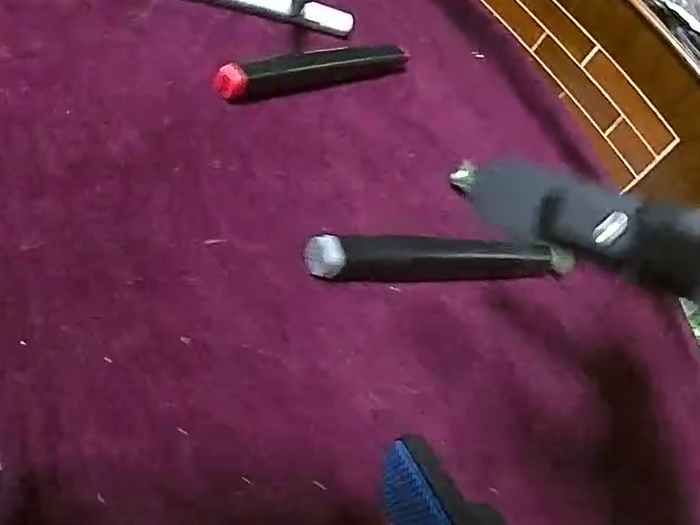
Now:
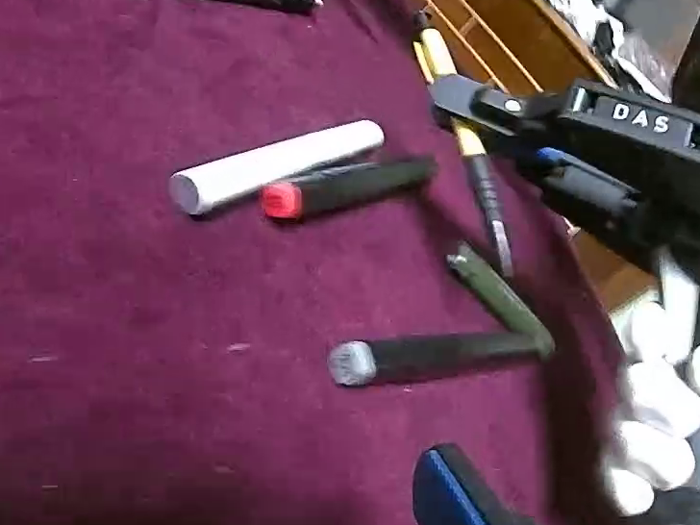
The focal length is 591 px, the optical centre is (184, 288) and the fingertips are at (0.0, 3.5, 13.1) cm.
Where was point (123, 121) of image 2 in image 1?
[125, 70]
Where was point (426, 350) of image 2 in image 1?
[415, 249]
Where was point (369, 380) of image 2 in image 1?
[343, 272]
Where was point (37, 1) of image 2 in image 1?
out of view
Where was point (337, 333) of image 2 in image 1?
[317, 231]
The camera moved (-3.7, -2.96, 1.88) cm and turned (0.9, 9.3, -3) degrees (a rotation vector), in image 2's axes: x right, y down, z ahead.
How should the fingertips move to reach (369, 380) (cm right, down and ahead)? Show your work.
Same point in image 1: (343, 272)
Lens distortion: small
With the camera's turn undone = (343, 272) rotated by (-0.9, -9.3, 3) degrees = (244, 287)
Shift in x = 244 − 369 = -125 px
Pixels from centre = 244 − 184 = 60 px
Depth = (focal length × move right − pixels from centre × move ahead) ÷ shift = (591 × (-3.7) − 60 × 1.88) ÷ (-125) = (-2186.7 − 112.8) ÷ (-125) = -2299.5 ÷ (-125) = 18.4 cm
Right of the camera ≈ 6.0 cm
Down from the camera ≈ 3.0 cm
Offset = (right, down, depth) − fingertips = (6.0, 3.0, 18.4) − (0.0, 3.5, 13.1) = (6.0, -0.5, 5.3) cm
Between the fingers? no
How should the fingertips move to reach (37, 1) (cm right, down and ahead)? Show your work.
Same point in image 1: out of view, so can't triangulate
Depth ≈ 22.1 cm
Right of the camera ≈ -6.2 cm
Down from the camera ≈ -12.0 cm
Offset = (right, down, depth) − fingertips = (-6.2, -12.0, 22.1) − (0.0, 3.5, 13.1) = (-6.2, -15.5, 9.0) cm
Between the fingers? no
